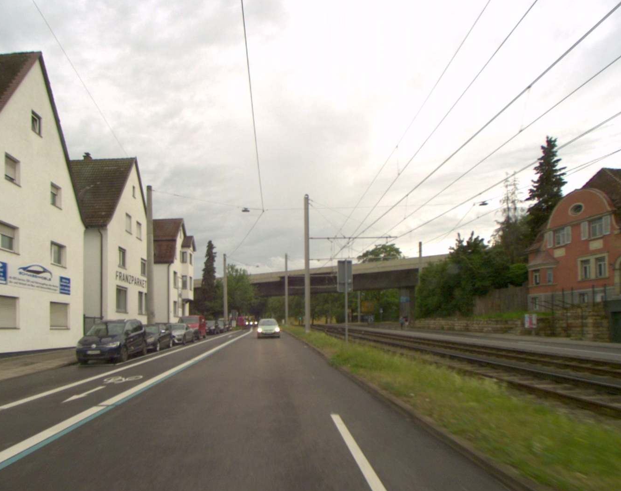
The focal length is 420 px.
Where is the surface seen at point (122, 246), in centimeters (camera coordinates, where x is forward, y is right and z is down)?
(2868, -1335, 5)

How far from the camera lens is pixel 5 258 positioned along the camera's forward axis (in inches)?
618

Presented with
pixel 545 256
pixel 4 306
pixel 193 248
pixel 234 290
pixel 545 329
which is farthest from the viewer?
pixel 234 290

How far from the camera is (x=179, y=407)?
7.43 meters

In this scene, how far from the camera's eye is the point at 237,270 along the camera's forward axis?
213 feet

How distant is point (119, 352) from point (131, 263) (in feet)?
55.3

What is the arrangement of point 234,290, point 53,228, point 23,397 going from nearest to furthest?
1. point 23,397
2. point 53,228
3. point 234,290

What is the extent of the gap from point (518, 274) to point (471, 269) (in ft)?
15.9

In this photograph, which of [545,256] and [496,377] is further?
[545,256]

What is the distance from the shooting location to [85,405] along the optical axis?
25.1 feet

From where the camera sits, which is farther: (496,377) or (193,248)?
(193,248)

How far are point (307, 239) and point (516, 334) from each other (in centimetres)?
1935

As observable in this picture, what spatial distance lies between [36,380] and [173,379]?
450 cm

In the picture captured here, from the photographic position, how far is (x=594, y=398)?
880 cm

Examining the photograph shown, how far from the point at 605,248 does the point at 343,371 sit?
34921 millimetres

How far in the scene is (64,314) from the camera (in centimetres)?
1997

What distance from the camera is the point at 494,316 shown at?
4026cm

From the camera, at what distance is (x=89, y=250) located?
2631cm

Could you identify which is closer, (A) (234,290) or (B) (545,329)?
(B) (545,329)

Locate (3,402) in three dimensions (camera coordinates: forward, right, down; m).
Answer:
(8.11, -6.83, 3.41)

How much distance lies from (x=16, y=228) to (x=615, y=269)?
4150 cm

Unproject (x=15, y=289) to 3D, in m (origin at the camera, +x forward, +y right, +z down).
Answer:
(16.02, -12.32, 1.72)

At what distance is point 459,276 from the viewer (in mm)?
48751
